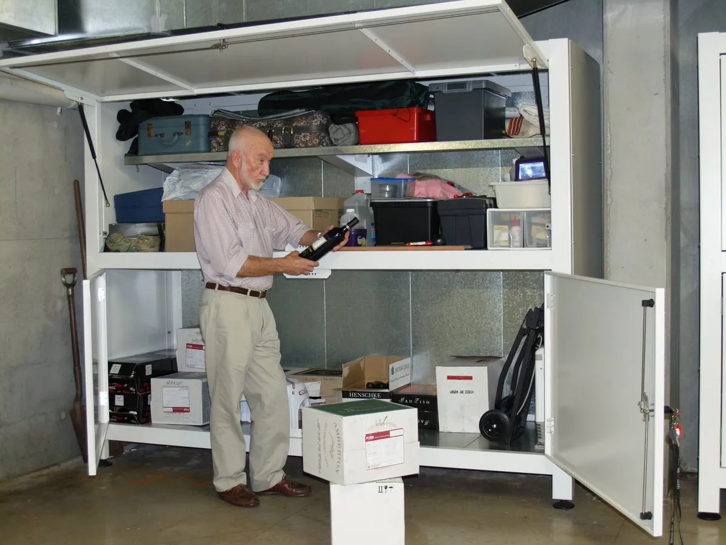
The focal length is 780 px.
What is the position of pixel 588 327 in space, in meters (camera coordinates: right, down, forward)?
(0.97, 0.23, 3.34)

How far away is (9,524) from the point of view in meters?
3.81

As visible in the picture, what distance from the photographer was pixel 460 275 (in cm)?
484

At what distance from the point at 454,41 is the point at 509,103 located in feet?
4.10

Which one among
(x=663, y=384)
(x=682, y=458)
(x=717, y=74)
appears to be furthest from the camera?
(x=682, y=458)

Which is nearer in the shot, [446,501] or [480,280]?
[446,501]

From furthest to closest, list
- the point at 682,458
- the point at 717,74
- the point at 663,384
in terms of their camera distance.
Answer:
the point at 682,458, the point at 717,74, the point at 663,384

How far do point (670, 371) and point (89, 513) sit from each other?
3.02 m

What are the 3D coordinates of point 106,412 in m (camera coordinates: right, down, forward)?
(-1.50, 0.82, 4.55)

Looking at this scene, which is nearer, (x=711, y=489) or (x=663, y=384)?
(x=663, y=384)

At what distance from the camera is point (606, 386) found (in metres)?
3.15

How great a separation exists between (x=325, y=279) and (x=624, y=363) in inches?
100

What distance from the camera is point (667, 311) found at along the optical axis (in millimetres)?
3752

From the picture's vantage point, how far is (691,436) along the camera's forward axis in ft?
14.5

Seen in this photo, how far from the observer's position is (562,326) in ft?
12.0

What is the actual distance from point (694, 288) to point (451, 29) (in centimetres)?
215

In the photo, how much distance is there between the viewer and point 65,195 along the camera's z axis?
4875 millimetres

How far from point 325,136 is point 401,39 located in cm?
109

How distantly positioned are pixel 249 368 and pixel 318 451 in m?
0.81

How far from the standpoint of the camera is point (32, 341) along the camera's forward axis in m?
4.64

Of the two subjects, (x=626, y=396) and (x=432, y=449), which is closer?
(x=626, y=396)

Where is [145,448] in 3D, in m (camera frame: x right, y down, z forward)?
(-1.46, 1.17, 5.18)

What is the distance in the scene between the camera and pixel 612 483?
10.1 feet
